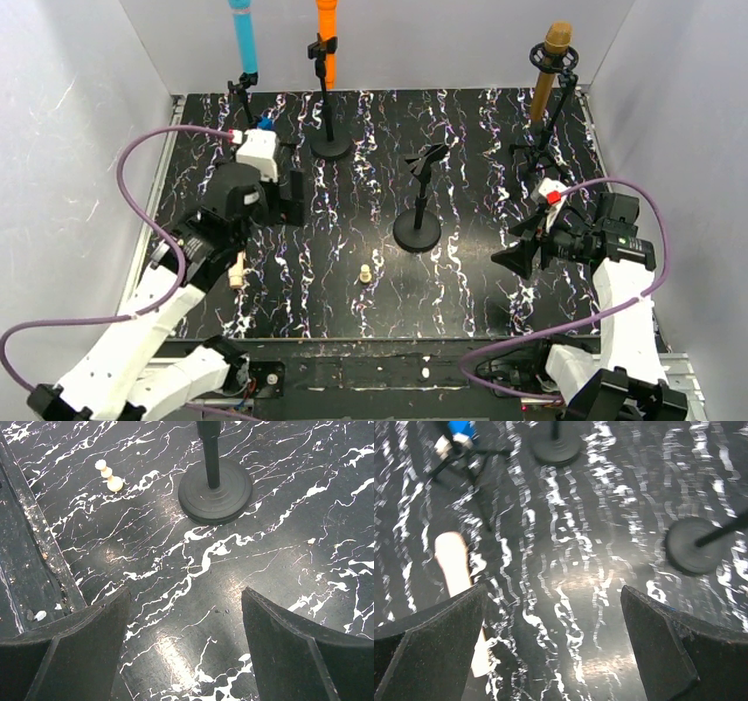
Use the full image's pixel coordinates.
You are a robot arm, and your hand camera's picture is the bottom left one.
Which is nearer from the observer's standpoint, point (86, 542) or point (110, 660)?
point (110, 660)

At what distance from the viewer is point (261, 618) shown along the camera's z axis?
0.109 m

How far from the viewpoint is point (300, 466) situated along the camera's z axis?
334 mm

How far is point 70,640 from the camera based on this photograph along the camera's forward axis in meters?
0.073

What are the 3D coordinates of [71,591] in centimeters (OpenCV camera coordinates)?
(-17.3, 4.2, 34.0)

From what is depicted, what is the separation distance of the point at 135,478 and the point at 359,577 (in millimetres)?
353

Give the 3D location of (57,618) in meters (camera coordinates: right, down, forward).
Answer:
(-0.190, 0.079, 0.330)

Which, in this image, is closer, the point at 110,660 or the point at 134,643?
the point at 110,660

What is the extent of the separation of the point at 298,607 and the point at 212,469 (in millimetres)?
201

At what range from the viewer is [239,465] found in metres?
0.337

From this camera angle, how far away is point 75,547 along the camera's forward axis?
1.177 feet

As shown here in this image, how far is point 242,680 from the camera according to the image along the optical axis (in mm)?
263

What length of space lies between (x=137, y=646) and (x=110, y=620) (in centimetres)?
20.4

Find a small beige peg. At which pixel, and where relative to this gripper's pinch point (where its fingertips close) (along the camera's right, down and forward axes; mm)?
(110,476), offset (-119, -156, 206)

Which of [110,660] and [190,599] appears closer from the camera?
[110,660]

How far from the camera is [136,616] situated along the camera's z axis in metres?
0.308

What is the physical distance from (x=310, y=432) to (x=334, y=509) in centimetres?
13.7

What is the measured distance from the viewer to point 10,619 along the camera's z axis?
338 millimetres
